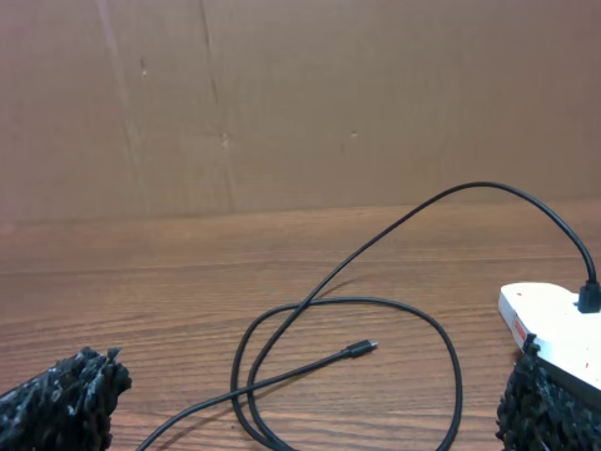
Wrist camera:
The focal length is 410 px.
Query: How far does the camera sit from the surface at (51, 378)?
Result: 78 mm.
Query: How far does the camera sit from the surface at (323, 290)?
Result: 443 mm.
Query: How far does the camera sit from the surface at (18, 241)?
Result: 636 mm.
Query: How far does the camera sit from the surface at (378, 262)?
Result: 482 mm.
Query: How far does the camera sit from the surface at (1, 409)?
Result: 68 mm.
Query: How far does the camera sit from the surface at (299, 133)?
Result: 600 mm.
